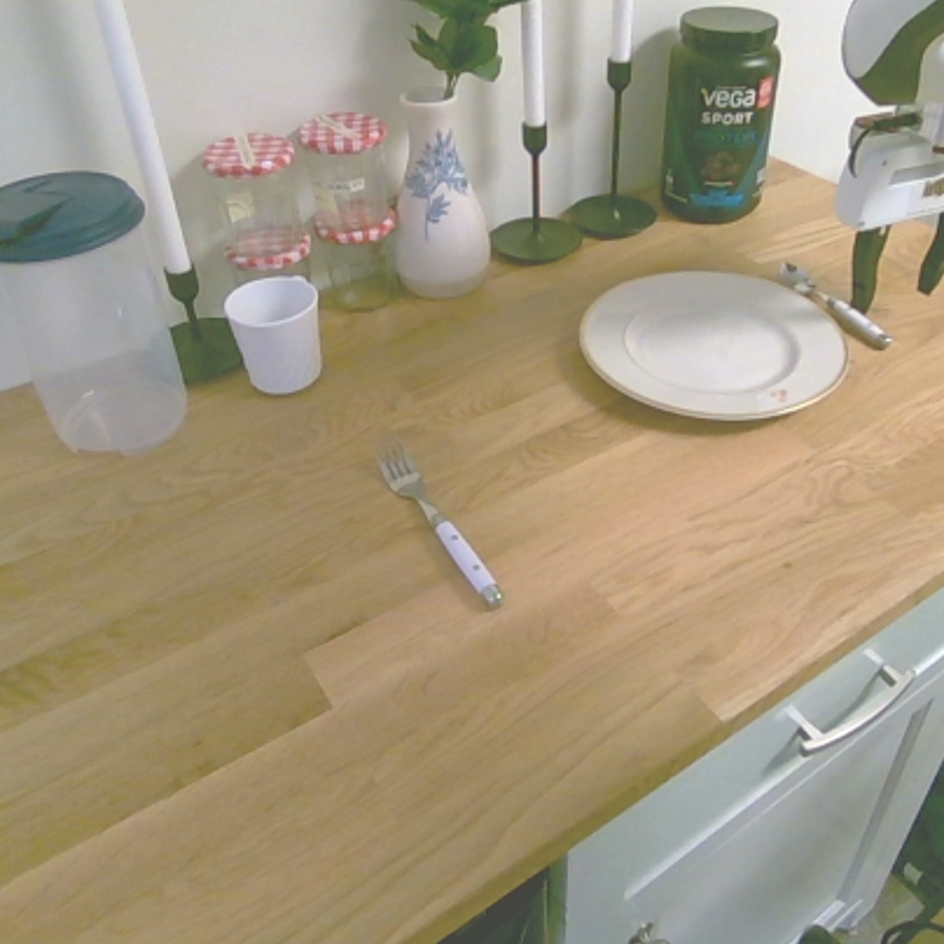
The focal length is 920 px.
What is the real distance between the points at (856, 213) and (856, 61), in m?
0.158
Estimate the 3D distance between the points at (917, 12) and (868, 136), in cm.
17.3
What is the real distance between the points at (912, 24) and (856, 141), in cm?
16.5
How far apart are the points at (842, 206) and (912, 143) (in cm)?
7.7
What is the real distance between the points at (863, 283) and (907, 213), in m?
0.078
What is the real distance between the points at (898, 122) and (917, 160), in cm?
3.9
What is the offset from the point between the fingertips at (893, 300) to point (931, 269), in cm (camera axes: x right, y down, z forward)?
3.7, -3.0, -0.2
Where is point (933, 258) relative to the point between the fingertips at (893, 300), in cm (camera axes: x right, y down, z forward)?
3.6, -4.1, -0.8
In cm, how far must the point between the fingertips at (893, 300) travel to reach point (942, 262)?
5.8
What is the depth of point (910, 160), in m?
0.806
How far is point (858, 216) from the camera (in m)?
0.813
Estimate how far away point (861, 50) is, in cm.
68.2
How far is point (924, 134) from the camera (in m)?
0.796
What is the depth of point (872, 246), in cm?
85.2
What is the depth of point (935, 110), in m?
0.782
